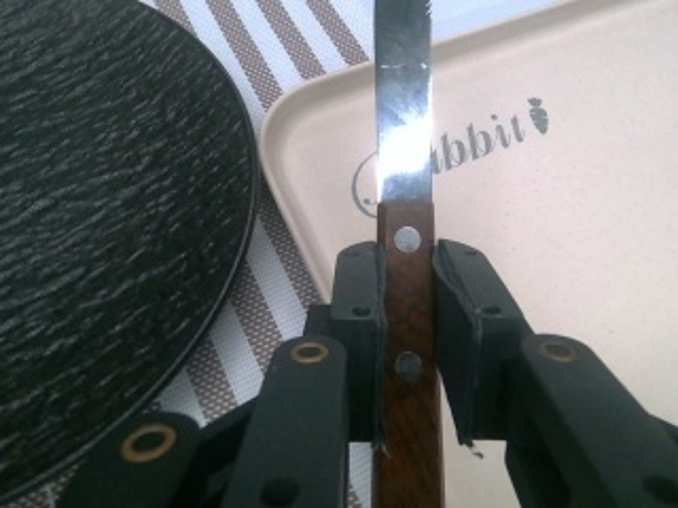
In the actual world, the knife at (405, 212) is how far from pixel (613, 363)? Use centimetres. 11.9 cm.
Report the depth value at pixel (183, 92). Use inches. 7.3 in.
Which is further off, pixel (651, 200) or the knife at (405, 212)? Pixel (651, 200).
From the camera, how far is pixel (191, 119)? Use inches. 7.1 in.
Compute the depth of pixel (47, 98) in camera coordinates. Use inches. 7.5 in.
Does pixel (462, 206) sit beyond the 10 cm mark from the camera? Yes.
